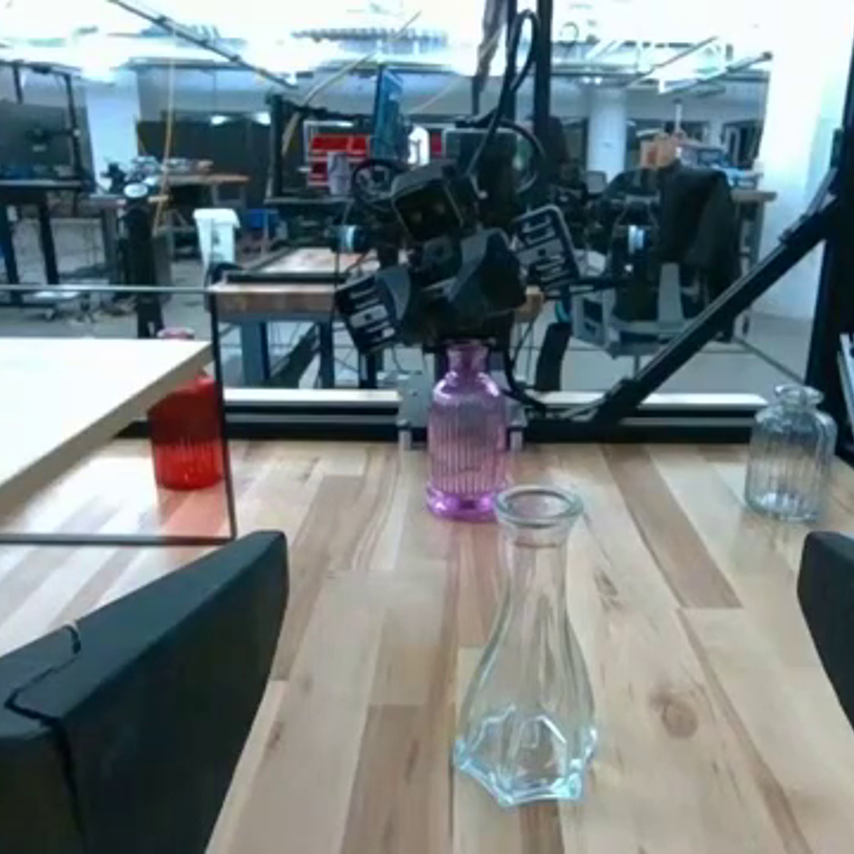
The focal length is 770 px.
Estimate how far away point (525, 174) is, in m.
0.648
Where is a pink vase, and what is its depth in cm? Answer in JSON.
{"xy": [466, 416], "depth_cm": 57.6}
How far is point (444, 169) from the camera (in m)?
0.556
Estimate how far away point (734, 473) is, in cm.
68.9
